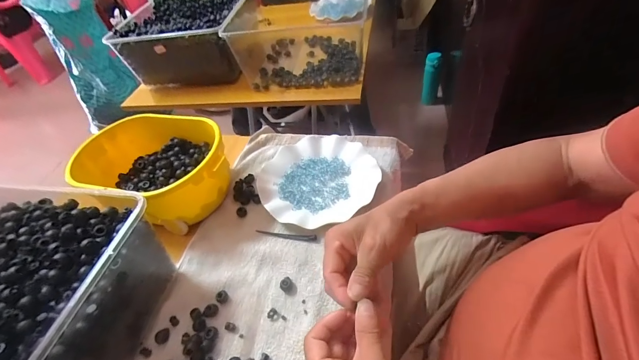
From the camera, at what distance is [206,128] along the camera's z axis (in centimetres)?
51.6

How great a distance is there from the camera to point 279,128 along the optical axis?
134.8cm

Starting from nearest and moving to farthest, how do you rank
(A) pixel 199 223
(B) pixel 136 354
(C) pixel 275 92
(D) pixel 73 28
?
(B) pixel 136 354 < (A) pixel 199 223 < (C) pixel 275 92 < (D) pixel 73 28

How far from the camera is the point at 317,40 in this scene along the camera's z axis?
0.84m

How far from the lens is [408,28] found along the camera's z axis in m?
1.51

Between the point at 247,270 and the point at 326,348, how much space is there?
0.17m

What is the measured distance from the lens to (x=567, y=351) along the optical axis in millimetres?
232

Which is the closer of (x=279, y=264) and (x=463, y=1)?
(x=279, y=264)

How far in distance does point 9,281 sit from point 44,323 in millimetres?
69

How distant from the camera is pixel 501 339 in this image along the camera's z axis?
268mm

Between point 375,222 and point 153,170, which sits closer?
point 375,222

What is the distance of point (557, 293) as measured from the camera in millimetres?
259

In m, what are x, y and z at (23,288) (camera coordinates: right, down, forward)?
(-0.295, 0.108, 0.321)

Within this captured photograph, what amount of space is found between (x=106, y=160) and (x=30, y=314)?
293 millimetres

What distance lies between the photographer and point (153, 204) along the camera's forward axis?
429mm

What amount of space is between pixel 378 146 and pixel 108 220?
41.1 cm

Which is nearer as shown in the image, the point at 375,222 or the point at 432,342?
the point at 375,222

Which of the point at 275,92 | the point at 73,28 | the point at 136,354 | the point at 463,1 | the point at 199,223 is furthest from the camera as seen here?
the point at 463,1

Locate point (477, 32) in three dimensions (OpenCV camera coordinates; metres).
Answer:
(0.709, -0.659, 1.437)

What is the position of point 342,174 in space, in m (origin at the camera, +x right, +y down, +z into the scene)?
(0.036, -0.009, 0.511)

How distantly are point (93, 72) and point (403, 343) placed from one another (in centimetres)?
151.5

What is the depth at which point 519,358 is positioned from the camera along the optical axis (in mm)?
251

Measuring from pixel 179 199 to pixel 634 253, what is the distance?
45.9 centimetres
